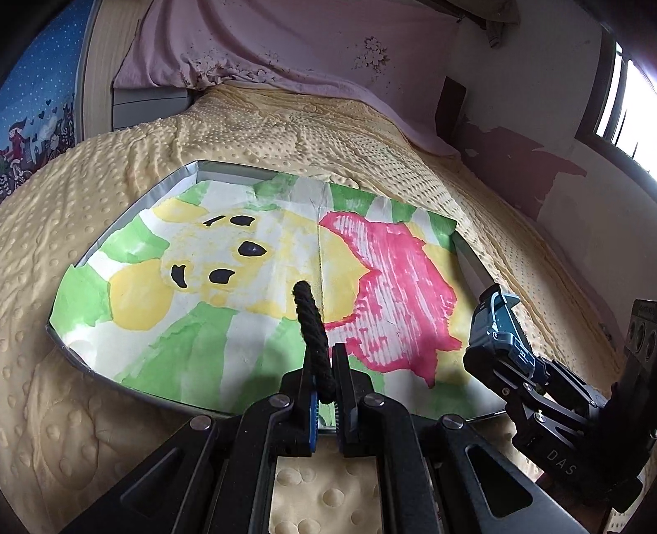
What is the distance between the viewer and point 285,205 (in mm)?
272

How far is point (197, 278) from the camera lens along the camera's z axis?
0.166m

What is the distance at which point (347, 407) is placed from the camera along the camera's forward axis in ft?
0.243

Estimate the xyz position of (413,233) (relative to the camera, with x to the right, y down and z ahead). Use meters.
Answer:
(0.107, -0.043, 0.306)

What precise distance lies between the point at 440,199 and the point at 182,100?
110.0 cm

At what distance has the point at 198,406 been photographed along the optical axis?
10.3cm

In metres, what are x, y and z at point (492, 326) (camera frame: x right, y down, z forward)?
(0.109, 0.038, 0.141)

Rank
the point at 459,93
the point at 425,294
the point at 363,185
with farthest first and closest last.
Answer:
the point at 459,93
the point at 363,185
the point at 425,294

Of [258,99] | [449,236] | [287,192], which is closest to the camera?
[287,192]

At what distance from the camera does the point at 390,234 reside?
0.294m

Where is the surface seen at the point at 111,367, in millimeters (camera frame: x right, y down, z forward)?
(-122, 53, 95)

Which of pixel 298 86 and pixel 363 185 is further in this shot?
pixel 298 86

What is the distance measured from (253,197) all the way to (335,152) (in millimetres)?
320

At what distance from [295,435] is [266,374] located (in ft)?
0.226

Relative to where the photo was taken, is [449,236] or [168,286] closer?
[168,286]

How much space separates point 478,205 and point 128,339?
1.006 meters

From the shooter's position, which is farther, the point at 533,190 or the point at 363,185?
the point at 533,190

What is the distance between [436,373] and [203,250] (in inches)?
8.08

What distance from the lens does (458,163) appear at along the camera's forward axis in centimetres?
115.5

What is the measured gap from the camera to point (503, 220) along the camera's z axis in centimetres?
79.2

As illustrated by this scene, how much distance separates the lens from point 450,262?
0.297 metres

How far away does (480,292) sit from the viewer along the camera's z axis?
0.257 m

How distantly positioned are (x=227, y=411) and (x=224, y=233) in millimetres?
152
